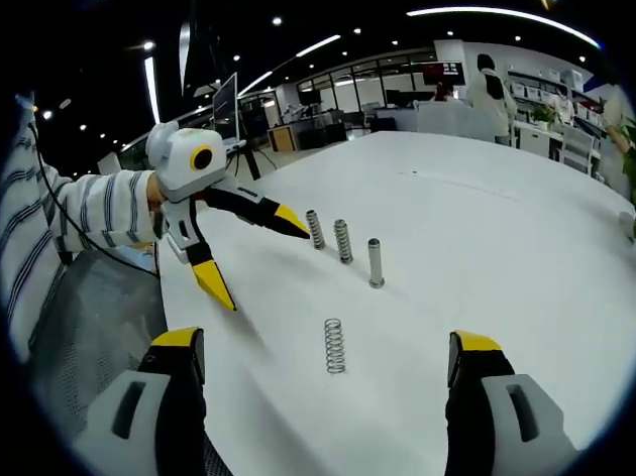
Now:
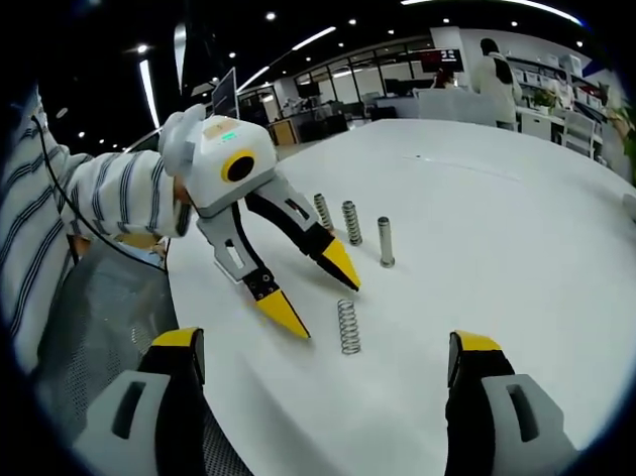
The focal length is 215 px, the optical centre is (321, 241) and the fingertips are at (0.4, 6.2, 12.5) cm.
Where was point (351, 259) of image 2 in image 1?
[341, 278]
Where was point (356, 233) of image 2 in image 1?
[347, 251]
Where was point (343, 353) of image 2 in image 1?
[328, 372]
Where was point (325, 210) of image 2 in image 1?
[317, 226]
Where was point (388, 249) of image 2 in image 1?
[377, 270]
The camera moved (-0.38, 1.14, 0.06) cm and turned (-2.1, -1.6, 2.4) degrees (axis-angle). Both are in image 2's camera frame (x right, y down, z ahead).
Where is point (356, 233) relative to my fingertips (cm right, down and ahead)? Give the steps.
In image 1: (347, 251)
Lens distortion: small
With the camera's turn undone = (347, 251) rotated by (2.1, 1.6, -2.4) degrees = (353, 242)
Parallax in y = 242 - 233 = 9 px, too small to triangulate
Depth ~ 26.2 cm
Right of the camera = (x - centre x) * depth / focal length = (356 - 321) * 26.2 / 215 = 4.3 cm
Down from the camera = (y - centre y) * depth / focal length = (233 - 241) * 26.2 / 215 = -1.0 cm
Offset = (right, down, depth) - fingertips = (4.3, -1.0, 26.2) - (0.4, 6.2, 12.5) = (3.9, -7.2, 13.7) cm
Between the fingers? no
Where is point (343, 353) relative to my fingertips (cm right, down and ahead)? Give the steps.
In image 1: (328, 372)
Lens distortion: too large to triangulate
Depth ~ 16.5 cm
Right of the camera ~ 1.9 cm
Down from the camera ~ 9.6 cm
Offset = (right, down, depth) - fingertips = (1.9, 9.6, 16.5) - (0.4, 6.2, 12.5) = (1.5, 3.4, 4.0) cm
Between the fingers? no
